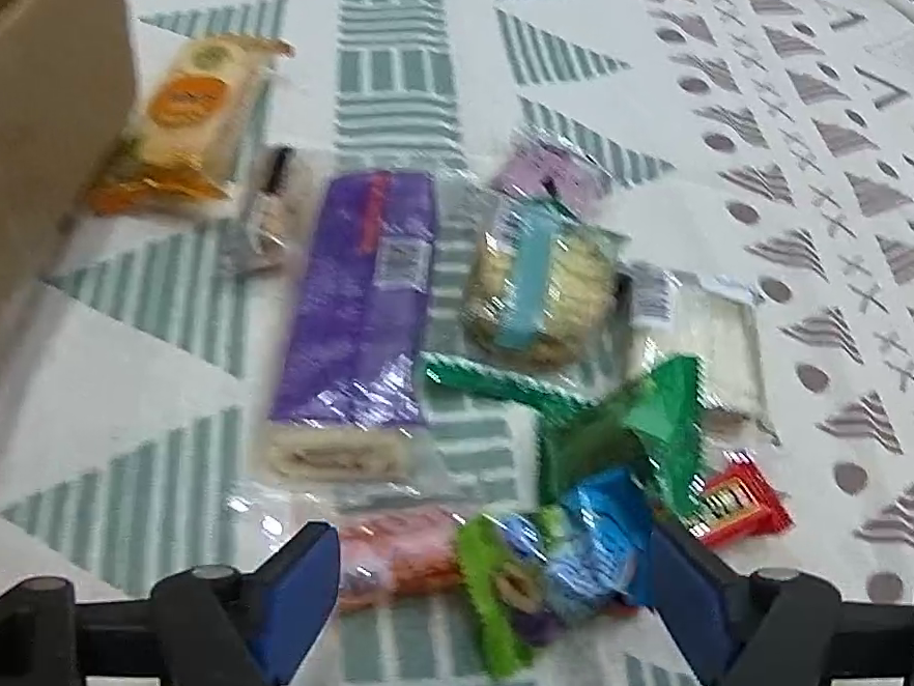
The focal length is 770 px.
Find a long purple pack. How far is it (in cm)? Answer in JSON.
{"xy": [346, 411], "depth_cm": 21.2}
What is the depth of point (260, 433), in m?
0.224
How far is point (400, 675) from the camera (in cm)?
19.5
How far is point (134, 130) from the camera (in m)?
0.256
